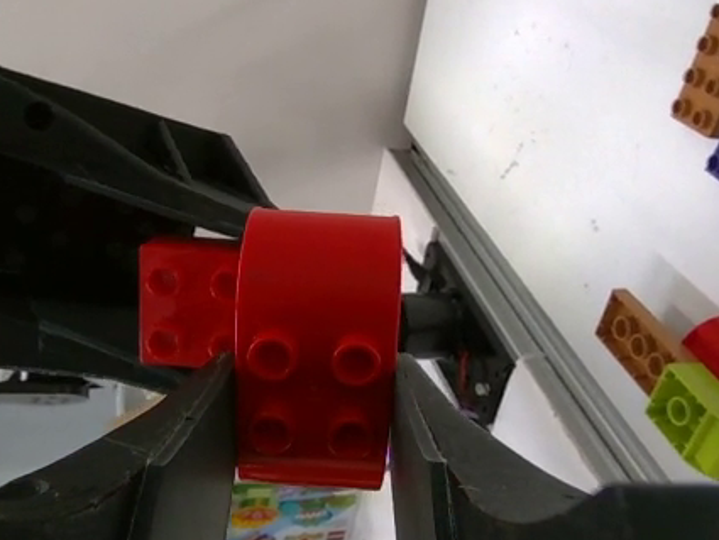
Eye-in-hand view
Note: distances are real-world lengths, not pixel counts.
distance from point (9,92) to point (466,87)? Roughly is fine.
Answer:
about 508 mm
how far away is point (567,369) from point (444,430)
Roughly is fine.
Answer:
about 398 mm
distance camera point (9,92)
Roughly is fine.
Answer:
about 176 mm
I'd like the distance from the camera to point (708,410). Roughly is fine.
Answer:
about 293 mm
